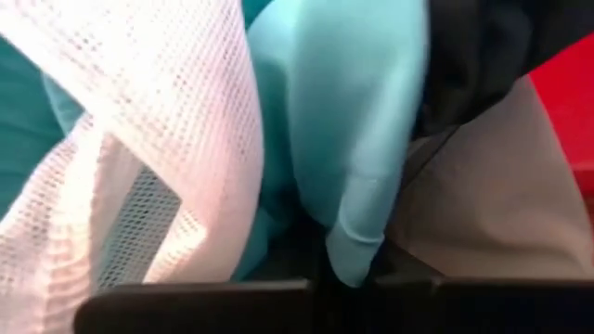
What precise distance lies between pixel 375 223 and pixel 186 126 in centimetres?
4.8

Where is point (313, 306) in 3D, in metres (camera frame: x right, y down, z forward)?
(0.002, 0.016, 0.036)

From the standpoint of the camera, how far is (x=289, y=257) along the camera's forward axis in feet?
0.211

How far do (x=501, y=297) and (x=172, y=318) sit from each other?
0.039 metres

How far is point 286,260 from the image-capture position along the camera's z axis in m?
0.063

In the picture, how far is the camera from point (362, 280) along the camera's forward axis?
0.067 meters

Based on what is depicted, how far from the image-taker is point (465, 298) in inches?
1.40

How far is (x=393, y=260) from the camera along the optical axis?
0.063 metres

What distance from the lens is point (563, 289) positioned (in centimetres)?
3.5

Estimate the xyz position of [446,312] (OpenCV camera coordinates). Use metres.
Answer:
(0.019, 0.018, 0.038)

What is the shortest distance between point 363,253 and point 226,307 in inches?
1.59

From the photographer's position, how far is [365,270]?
0.215ft

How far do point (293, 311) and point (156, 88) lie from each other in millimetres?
53

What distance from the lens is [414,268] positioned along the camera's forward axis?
6.0 cm

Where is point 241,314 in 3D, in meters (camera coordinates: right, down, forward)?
(-0.007, 0.017, 0.036)

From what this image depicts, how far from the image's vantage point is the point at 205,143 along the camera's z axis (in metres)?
0.067
